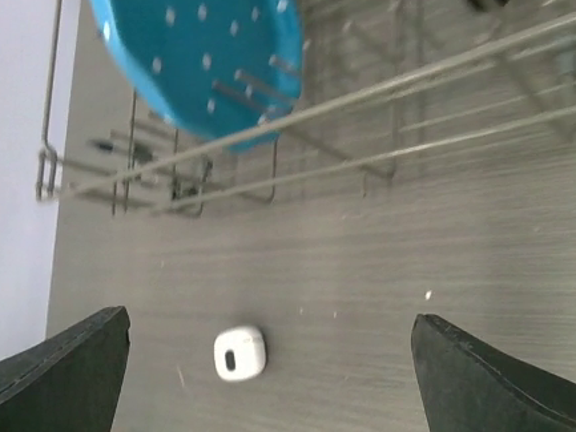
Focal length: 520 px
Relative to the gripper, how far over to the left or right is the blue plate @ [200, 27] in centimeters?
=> Around 4.9 centimetres to the left.
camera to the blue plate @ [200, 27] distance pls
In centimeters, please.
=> That's 33.7 centimetres.
